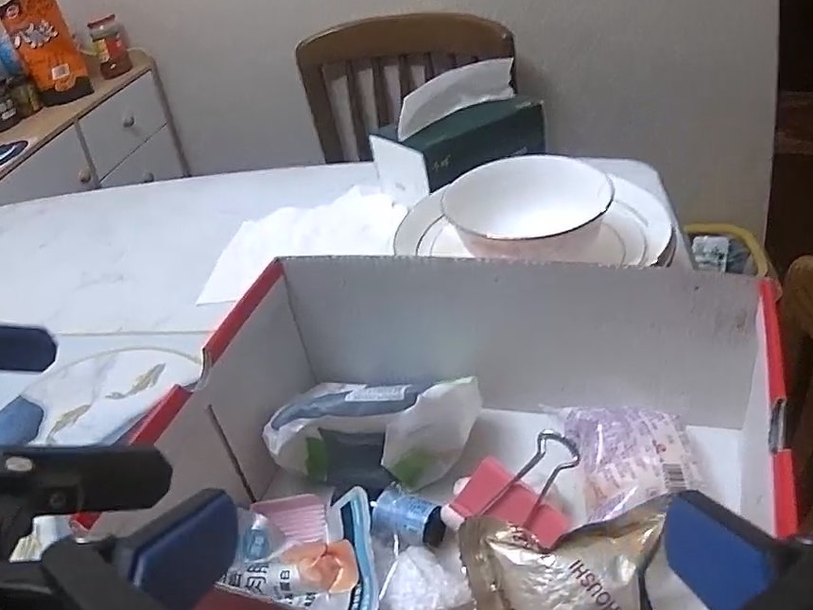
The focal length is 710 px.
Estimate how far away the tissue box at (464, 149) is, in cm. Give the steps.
Physical size: about 16.4 cm
Edge pixels: (378, 173), (544, 127)
Size in the image = sqrt((544 - 378)^2 + (173 - 127)^2) = 172 px
Depth = focal length * physical size / size in the image = 710 * 16.4 / 172 = 67.7 cm
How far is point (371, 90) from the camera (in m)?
1.36
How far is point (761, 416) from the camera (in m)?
0.30
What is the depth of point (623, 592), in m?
0.27
